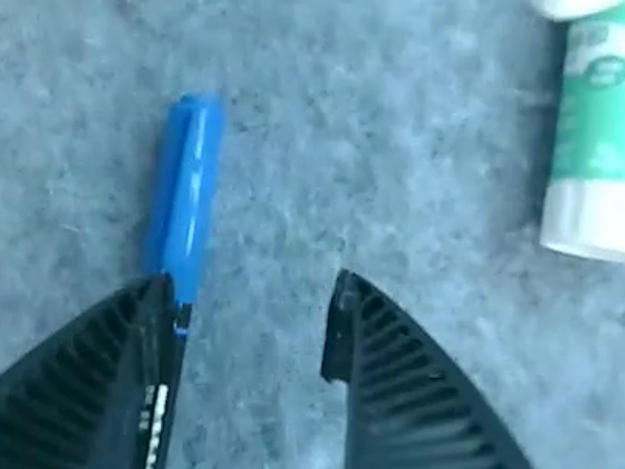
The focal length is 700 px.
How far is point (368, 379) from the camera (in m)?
0.10
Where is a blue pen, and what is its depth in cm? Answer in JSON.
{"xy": [184, 178], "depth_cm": 13.5}
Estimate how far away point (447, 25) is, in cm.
15.1
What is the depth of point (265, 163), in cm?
14.7
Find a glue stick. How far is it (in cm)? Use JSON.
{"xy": [607, 115], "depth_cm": 13.2}
